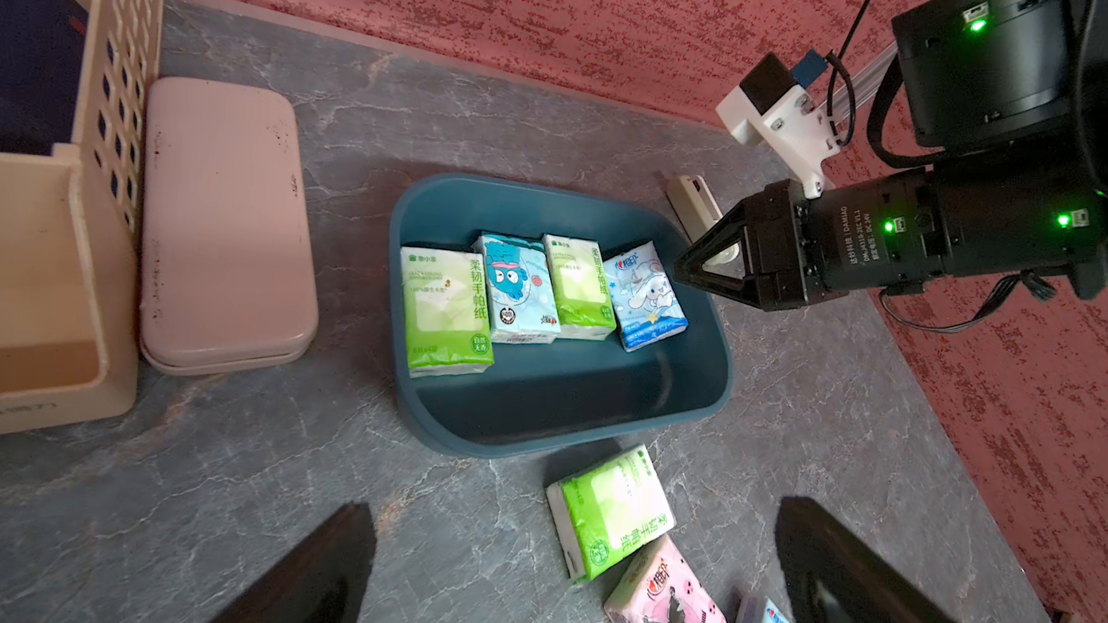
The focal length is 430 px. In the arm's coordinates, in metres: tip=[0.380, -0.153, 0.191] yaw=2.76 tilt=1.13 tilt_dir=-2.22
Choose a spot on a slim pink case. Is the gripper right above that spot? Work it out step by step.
Slim pink case: at (224, 218)
Going straight down, the gripper lands at: (406, 559)
Error right in the image ~ -0.130 m
Error up in the image ~ 0.140 m
Image right, in the arm's axes = (cos(yaw), sin(yaw)) = (cos(2.76), sin(2.76)) = (-0.928, 0.372)
Image up, in the arm's axes = (-sin(yaw), cos(yaw)) = (-0.372, -0.928)
Move = error right * image right + error up * image up = -0.130 * (-0.928, 0.372) + 0.140 * (-0.372, -0.928) = (0.069, -0.178) m
Goal = tip + move = (0.380, -0.153) + (0.069, -0.178) = (0.449, -0.331) m
Distance to move = sqrt(0.069**2 + (-0.178)**2) = 0.191 m
Lined up (within 0.02 m)? 0.191 >= 0.02, so no
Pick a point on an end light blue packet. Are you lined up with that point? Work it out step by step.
End light blue packet: at (644, 296)
Going straight down, the gripper lands at: (406, 559)
Error right in the image ~ 0.143 m
Error up in the image ~ 0.175 m
Image right, in the arm's axes = (cos(yaw), sin(yaw)) = (cos(2.76), sin(2.76)) = (-0.928, 0.372)
Image up, in the arm's axes = (-sin(yaw), cos(yaw)) = (-0.372, -0.928)
Move = error right * image right + error up * image up = 0.143 * (-0.928, 0.372) + 0.175 * (-0.372, -0.928) = (-0.198, -0.109) m
Goal = tip + move = (0.380, -0.153) + (-0.198, -0.109) = (0.182, -0.262) m
Distance to move = sqrt((-0.198)**2 + (-0.109)**2) = 0.226 m
Lined up (within 0.02 m)? 0.226 >= 0.02, so no
